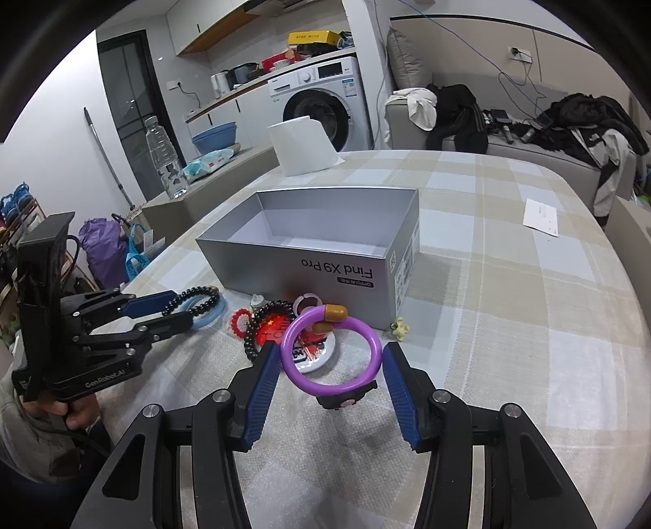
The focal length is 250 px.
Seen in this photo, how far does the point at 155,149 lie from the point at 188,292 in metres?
0.458

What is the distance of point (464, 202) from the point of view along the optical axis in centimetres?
28.2

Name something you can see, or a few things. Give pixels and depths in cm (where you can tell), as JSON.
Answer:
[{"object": "paper sheet", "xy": [541, 217], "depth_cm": 22.8}, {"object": "purple ring", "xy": [332, 383]}]

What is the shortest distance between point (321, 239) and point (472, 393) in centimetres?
21.2

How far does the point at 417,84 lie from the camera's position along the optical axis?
1006 mm

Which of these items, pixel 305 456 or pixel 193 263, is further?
pixel 193 263

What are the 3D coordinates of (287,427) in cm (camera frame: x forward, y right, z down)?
(13.2, -2.8, 8.8)

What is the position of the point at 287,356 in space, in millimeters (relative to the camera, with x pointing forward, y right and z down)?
(111, -21, 34)

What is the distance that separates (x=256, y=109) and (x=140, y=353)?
6.162 feet

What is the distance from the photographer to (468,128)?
0.878 m

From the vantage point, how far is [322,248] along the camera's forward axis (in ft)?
0.858

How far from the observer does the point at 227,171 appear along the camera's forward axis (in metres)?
0.525

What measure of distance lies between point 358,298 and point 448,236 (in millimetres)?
142

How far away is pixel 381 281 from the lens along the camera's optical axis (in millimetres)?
141

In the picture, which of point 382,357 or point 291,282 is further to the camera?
point 291,282

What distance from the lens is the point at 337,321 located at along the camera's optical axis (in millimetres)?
130

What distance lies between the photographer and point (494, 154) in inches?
32.10

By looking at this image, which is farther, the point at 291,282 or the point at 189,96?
the point at 189,96
